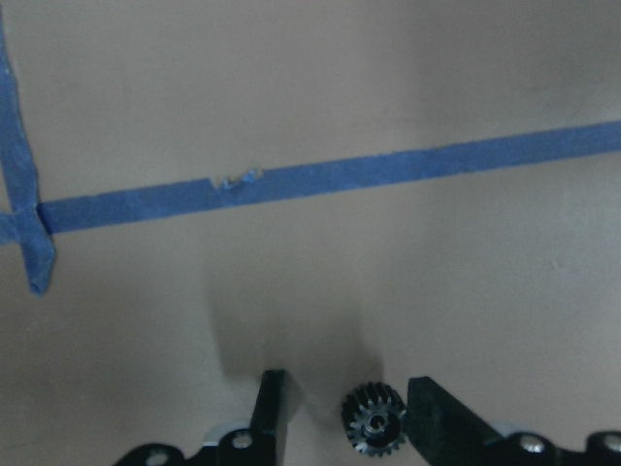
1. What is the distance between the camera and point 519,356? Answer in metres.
About 0.160 m.
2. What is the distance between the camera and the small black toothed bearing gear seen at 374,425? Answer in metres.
About 0.151 m.
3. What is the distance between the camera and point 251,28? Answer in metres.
About 0.134 m.
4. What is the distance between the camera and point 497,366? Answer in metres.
About 0.160 m.
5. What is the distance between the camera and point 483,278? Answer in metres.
About 0.154 m.
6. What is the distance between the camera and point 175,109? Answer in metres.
About 0.136 m.
